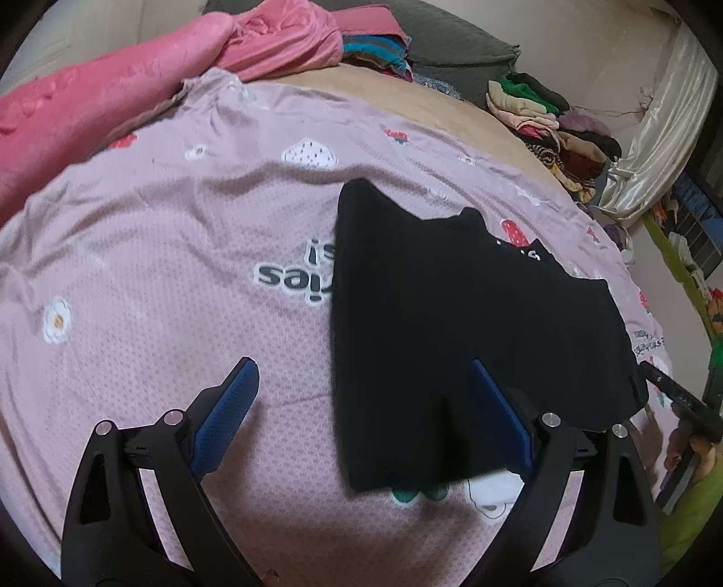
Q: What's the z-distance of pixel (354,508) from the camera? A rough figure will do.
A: about 11 cm
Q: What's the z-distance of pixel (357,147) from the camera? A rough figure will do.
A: about 33 cm
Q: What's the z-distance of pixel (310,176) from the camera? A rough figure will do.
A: about 24 cm
